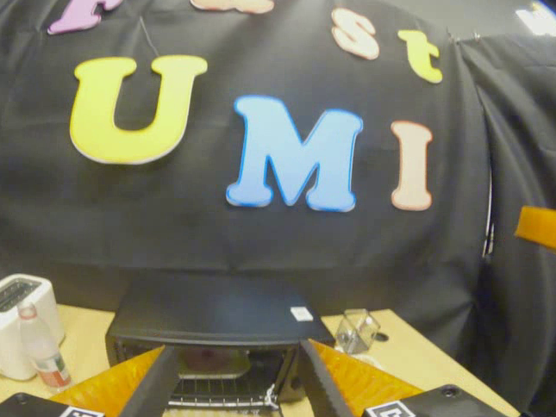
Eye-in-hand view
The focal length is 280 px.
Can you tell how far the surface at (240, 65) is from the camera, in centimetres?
Somewhere near 64.8 centimetres.

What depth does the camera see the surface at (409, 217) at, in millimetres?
It's roughly 845 millimetres from the lens.

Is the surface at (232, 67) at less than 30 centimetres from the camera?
nope

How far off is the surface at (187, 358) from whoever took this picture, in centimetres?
42.7 centimetres or so.

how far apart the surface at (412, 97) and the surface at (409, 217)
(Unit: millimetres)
About 469 millimetres.

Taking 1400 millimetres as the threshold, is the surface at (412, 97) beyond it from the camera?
nope

